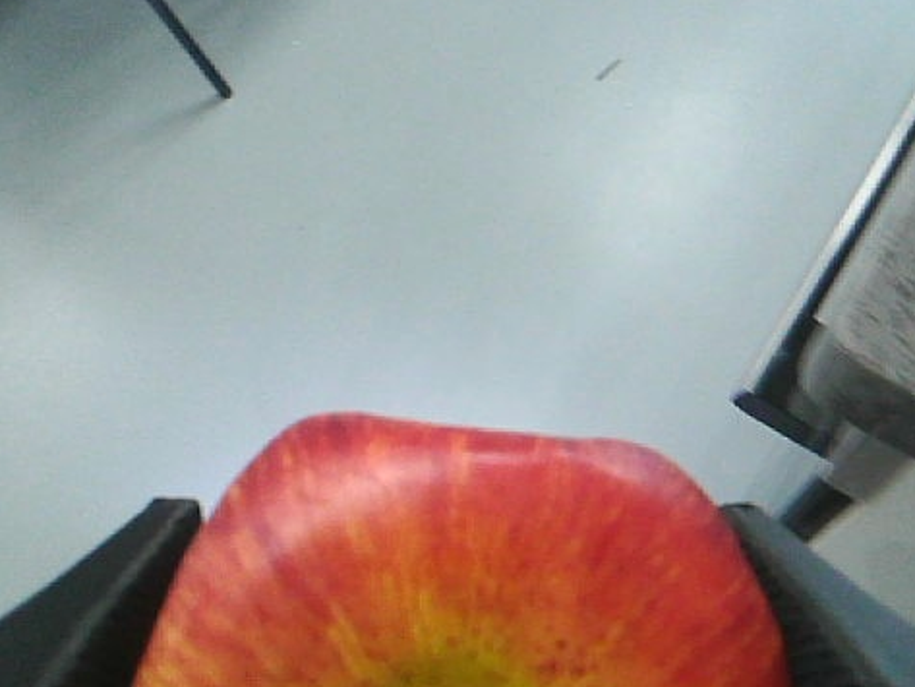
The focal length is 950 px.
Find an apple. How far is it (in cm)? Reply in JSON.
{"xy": [426, 624], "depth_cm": 8.8}
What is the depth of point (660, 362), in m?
1.17
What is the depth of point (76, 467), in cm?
118.7
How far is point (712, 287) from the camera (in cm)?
120.5
